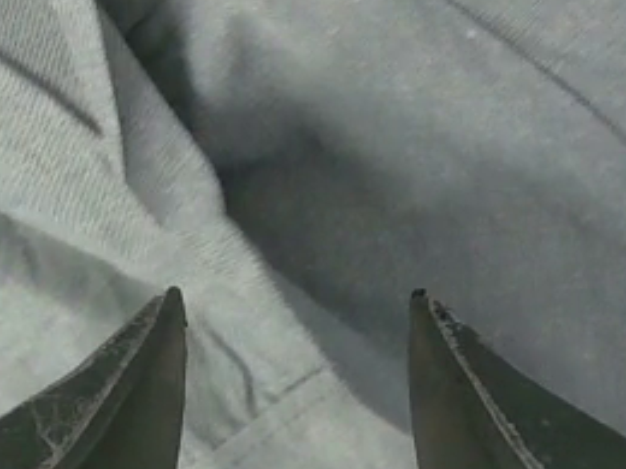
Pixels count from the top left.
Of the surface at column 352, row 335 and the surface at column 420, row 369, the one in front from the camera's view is the surface at column 420, row 369.
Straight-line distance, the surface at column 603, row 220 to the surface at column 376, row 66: 51 mm.
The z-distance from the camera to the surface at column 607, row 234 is 178 mm.
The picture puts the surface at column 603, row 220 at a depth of 177 mm.
